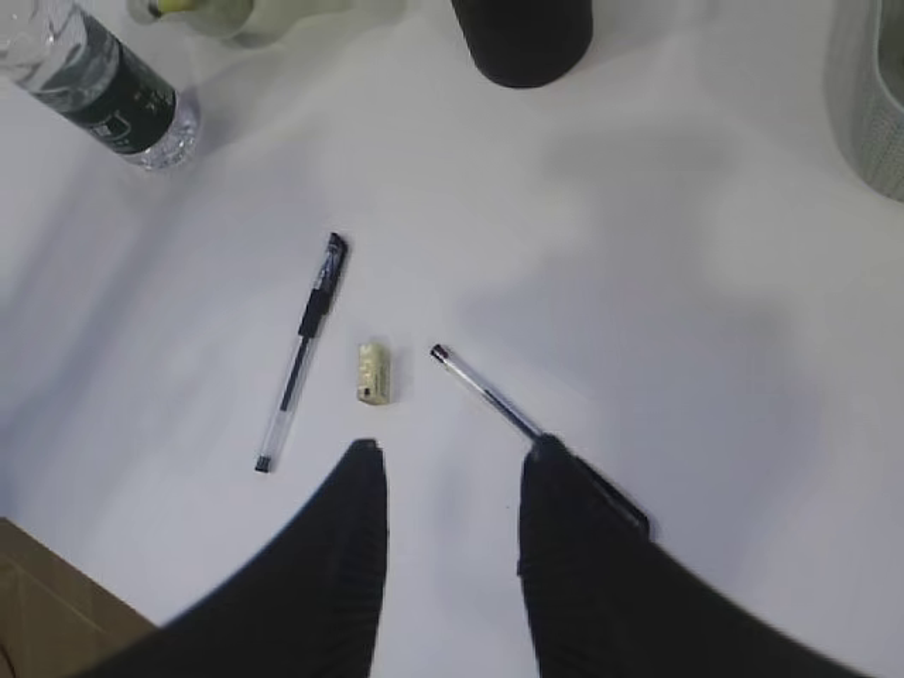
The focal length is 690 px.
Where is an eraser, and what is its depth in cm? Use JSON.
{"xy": [375, 373], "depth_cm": 39.0}
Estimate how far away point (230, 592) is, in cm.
7.4
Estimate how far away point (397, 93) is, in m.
0.47
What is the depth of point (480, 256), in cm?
41.4
